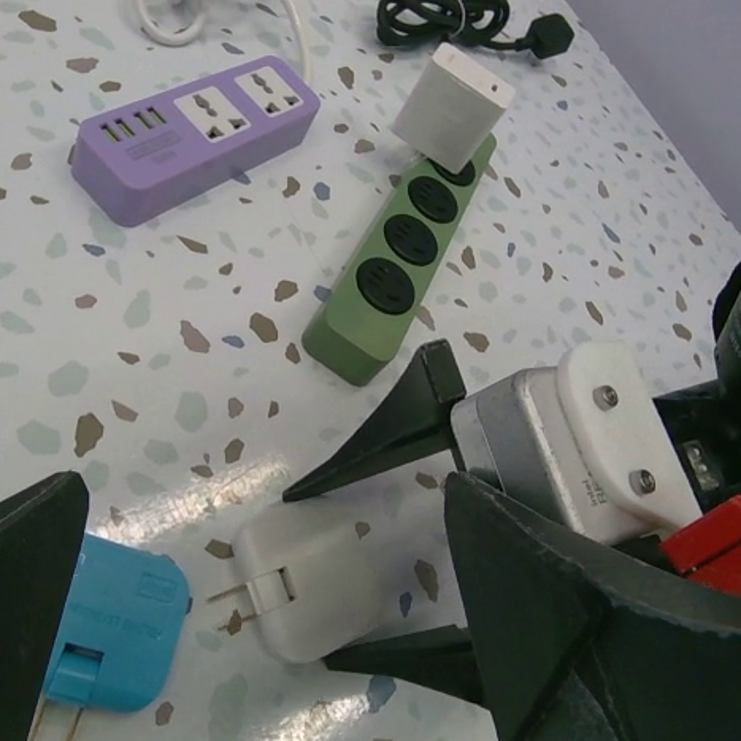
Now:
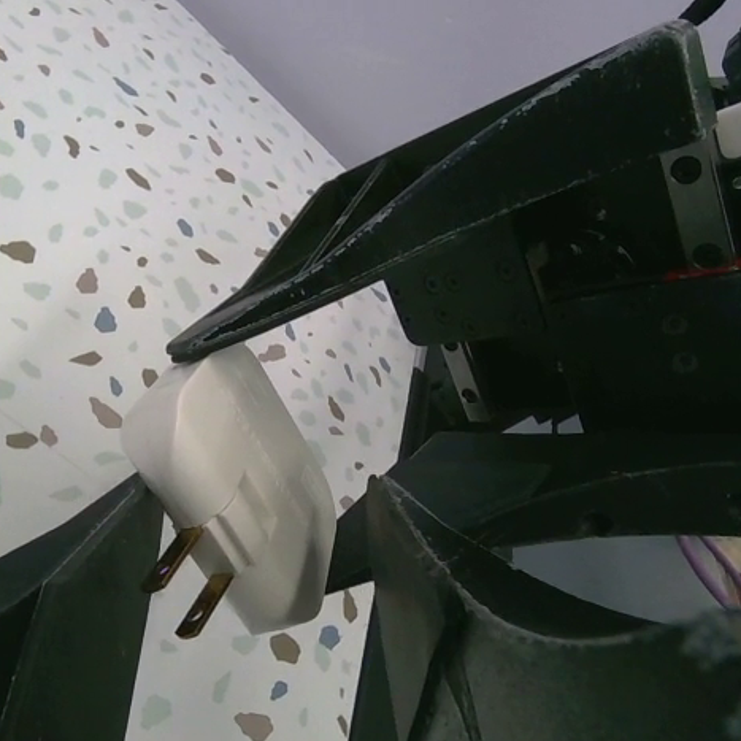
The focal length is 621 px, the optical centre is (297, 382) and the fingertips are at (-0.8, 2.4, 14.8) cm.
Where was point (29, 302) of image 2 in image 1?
[470, 381]
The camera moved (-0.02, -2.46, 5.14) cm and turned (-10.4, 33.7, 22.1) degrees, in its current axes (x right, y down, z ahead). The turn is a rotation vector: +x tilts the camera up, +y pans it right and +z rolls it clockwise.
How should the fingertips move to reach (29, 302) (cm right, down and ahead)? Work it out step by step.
In image 1: (470, 381)
Lens distortion: small, but the parallax is too slight for a reliable depth
Estimated depth ≈ 31.4 cm
Right of the camera ≈ -13.7 cm
Down from the camera ≈ -4.1 cm
From the fingertips = (right, down, depth) - fingertips = (-13.7, -4.1, 31.4) - (-0.8, 2.4, 14.8) = (-12.9, -6.5, 16.6) cm
Between the fingers? no
